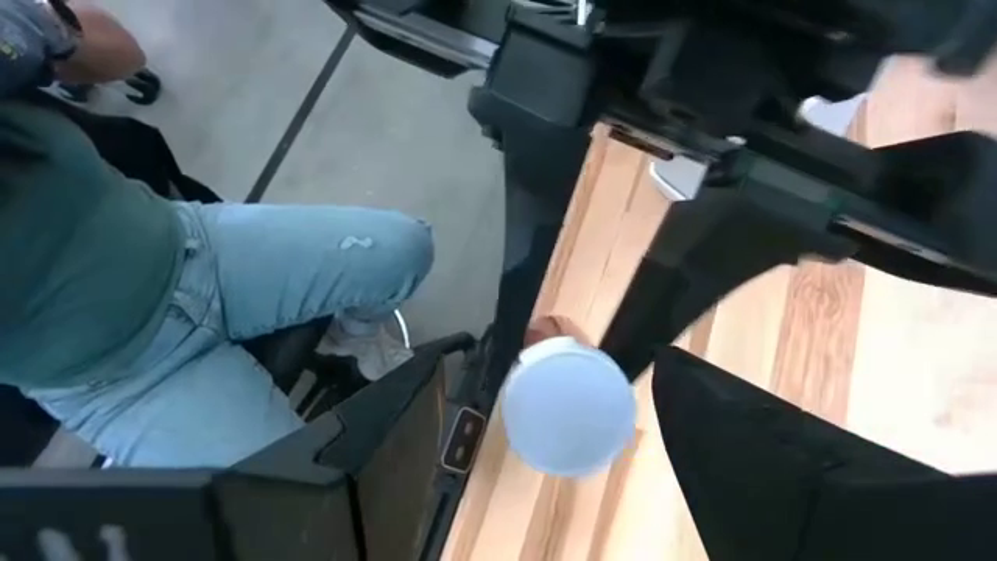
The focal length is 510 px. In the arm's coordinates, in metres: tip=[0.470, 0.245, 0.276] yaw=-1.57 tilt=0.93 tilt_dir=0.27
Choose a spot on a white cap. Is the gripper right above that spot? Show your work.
White cap: at (567, 409)
Where the gripper would land: (562, 379)
Gap right in the picture ≈ -0.001 m
Gap up in the picture ≈ -0.005 m
Picture right, in the arm's axes = (cos(yaw), sin(yaw)) = (cos(-1.57), sin(-1.57)) = (0.001, -1.000)
Picture up, in the arm's axes = (-sin(yaw), cos(yaw)) = (1.000, 0.001)
Move = gap right × picture right + gap up × picture up = -0.001 × (0.001, -1.000) + (-0.005) × (1.000, 0.001) = (-0.005, 0.001) m
New position = tip + move = (0.470, 0.245) + (-0.005, 0.001) = (0.465, 0.246) m
Distance to move = √((-0.005)² + 0.001²) = 0.005 m
Lined up (within 0.02 m)? 0.005 < 0.02, so yes
